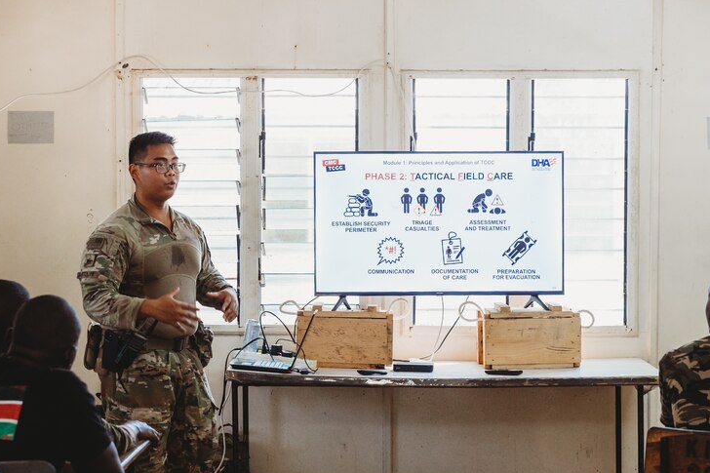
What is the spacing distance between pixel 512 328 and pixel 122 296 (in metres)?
1.71

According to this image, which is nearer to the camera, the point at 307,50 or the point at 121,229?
the point at 121,229

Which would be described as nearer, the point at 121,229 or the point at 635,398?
the point at 121,229

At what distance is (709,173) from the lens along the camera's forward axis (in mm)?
4575

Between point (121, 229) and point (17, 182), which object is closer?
point (121, 229)

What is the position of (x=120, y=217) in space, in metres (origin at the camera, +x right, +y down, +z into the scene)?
(-0.95, -0.07, 3.83)

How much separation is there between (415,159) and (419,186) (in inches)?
5.1

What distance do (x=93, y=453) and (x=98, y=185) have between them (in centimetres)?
254

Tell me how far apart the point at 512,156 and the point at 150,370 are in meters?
1.90

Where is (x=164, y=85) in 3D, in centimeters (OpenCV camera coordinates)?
(-94, -74, 466)

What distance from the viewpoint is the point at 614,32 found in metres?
4.59

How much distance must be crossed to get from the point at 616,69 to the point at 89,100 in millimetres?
2601

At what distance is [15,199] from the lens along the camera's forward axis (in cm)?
466

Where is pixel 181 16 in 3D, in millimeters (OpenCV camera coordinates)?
(-848, -1080, 4640)

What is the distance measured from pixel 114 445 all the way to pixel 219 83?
2.59 metres

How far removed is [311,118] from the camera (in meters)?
4.67

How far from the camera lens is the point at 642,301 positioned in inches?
181

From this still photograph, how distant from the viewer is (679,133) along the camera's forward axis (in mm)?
4584

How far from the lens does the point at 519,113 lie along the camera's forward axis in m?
4.63

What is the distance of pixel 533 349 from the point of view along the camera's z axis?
165 inches

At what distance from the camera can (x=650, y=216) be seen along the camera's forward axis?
4.59 m
